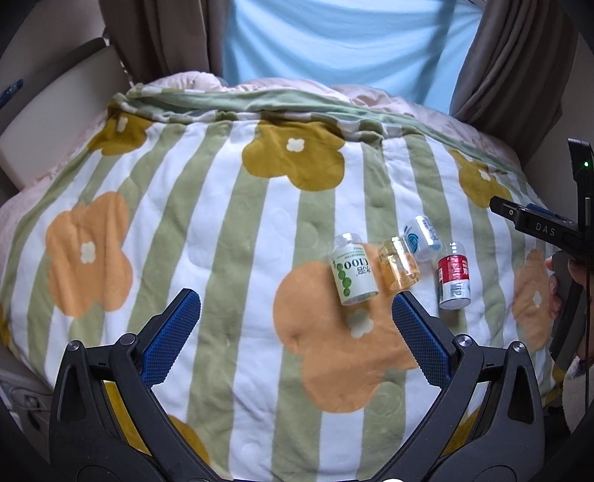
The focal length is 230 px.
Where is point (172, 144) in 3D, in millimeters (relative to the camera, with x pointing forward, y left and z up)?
(510, 328, 222)

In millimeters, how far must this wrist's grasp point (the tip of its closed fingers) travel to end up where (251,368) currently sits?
253

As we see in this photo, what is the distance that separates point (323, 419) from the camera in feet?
0.85

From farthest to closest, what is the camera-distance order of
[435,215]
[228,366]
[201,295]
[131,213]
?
1. [435,215]
2. [131,213]
3. [201,295]
4. [228,366]

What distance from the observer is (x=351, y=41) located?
0.70 metres

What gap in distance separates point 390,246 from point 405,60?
0.92 metres

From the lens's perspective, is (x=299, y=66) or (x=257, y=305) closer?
(x=257, y=305)

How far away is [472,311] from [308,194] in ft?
1.45

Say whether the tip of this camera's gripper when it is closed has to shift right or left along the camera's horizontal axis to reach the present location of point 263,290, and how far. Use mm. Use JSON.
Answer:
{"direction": "left", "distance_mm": 56}

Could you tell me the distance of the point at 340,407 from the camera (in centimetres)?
27.1

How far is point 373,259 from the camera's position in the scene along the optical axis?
1.357 ft

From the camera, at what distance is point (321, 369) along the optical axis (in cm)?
30.5

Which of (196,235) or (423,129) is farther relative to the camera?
(423,129)

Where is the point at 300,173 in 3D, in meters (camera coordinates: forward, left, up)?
(0.505, -0.008, 0.125)

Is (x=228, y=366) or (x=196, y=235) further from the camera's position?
(x=196, y=235)

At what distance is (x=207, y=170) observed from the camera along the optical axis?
481 millimetres

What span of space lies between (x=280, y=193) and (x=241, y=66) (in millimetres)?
756

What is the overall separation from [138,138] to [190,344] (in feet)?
1.80

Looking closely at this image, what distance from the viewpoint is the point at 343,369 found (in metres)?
0.30

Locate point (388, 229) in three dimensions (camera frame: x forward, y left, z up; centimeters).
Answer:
(45.2, -18.9, -0.1)

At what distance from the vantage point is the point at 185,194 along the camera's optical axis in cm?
44.5

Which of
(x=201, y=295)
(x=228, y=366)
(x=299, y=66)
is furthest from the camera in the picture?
(x=299, y=66)

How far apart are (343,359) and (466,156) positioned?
71.1 cm

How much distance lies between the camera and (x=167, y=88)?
51.6 cm

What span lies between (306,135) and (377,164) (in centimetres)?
19.5

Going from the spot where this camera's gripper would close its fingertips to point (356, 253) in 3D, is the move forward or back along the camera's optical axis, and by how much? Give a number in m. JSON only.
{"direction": "forward", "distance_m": 0.227}

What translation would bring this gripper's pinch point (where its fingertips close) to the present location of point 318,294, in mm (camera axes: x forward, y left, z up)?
(240, -36, -75)
